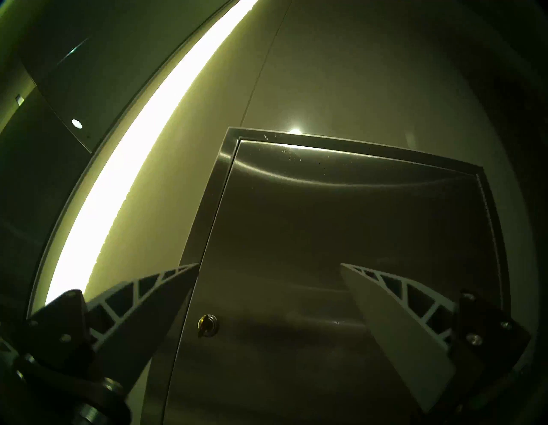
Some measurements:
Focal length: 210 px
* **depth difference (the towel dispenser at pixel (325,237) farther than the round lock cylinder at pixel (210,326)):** 39 mm.
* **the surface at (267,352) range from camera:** 190 mm.
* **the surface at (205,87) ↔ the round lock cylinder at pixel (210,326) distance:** 420 mm.
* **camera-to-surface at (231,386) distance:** 177 mm.
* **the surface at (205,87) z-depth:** 395 mm.
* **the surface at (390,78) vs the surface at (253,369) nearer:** The surface at (253,369).
